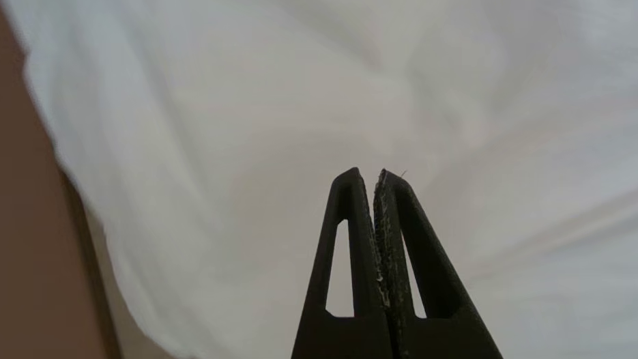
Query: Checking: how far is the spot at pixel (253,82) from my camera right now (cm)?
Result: About 31.7 cm
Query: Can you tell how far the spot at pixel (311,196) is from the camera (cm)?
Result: About 30.5 cm
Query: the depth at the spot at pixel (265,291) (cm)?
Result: About 33.0 cm
